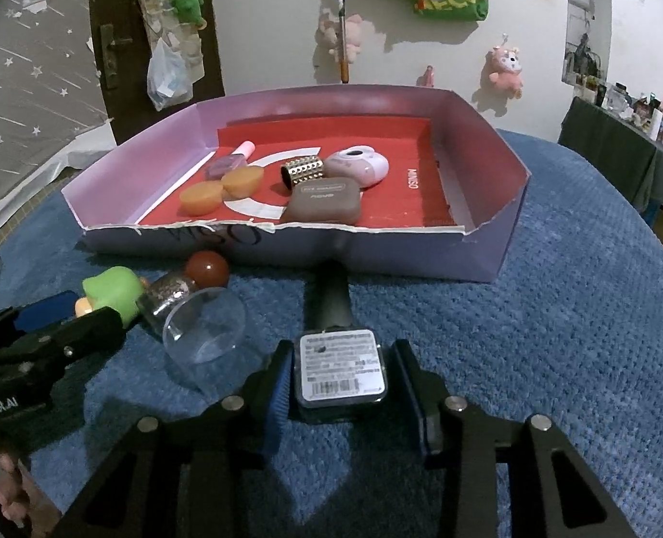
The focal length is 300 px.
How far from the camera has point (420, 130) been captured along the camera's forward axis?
0.285 m

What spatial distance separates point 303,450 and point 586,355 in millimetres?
147

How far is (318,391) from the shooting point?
0.096m

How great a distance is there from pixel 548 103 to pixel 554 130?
0.154 meters

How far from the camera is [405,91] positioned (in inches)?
10.48

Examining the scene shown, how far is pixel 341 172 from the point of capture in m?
0.219

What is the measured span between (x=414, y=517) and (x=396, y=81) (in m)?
1.489

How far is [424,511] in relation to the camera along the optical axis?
0.246 feet

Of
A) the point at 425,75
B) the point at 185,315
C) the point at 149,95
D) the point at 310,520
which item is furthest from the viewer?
the point at 425,75

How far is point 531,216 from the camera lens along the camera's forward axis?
196mm

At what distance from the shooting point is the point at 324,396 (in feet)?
0.311

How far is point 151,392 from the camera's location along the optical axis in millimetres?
116

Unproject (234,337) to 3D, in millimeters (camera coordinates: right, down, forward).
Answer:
(-35, 24, 100)

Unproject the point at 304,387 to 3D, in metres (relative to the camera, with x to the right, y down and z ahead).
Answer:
(-0.010, 0.041, 0.097)

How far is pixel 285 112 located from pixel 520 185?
0.282 m

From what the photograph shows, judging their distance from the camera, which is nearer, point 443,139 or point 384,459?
point 384,459

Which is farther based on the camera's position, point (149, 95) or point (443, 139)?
point (149, 95)

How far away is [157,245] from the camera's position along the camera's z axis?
16.5 cm

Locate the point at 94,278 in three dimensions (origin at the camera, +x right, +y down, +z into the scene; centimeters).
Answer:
(-13.8, 0.5, 13.1)

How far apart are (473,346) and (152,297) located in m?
0.158

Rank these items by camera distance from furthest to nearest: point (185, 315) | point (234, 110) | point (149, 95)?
point (149, 95) → point (234, 110) → point (185, 315)

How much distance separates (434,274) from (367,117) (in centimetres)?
22.0

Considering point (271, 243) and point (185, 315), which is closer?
point (185, 315)
